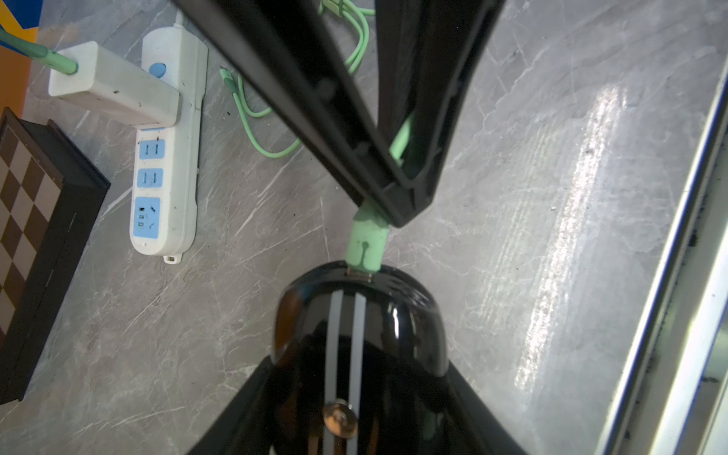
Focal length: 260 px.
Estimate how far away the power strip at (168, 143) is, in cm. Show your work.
Actual size ~ 19.0 cm
Endpoints: (160, 255), (177, 25)
Apparent size = sqrt((177 - 160)**2 + (255 - 25)**2) = 231 px
Distance from the camera = focal length * actual size / apparent size = 260 * 19.0 / 231 = 21.4 cm
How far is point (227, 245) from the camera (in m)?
0.232
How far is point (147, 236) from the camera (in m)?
0.225
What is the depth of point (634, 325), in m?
0.139
